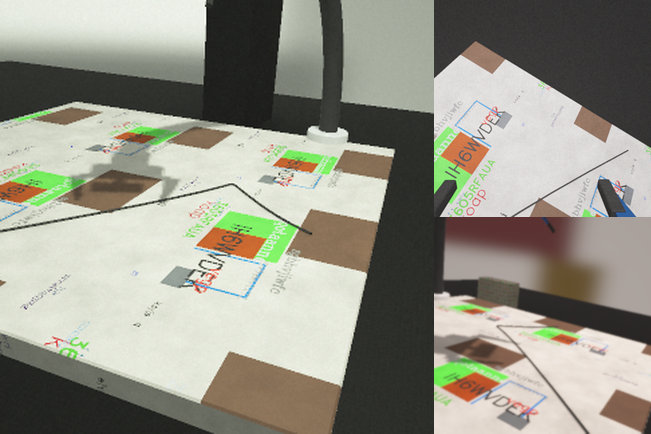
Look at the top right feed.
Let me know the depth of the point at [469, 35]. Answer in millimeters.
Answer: 1267 millimeters.
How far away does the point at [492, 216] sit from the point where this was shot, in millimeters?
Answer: 346 millimeters.
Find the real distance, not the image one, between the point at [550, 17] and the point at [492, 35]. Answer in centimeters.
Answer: 55.6 centimeters.
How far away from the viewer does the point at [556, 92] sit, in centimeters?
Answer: 49.7 centimeters.
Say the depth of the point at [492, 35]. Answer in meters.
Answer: 1.319 meters.
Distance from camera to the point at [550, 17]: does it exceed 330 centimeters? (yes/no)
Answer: No.
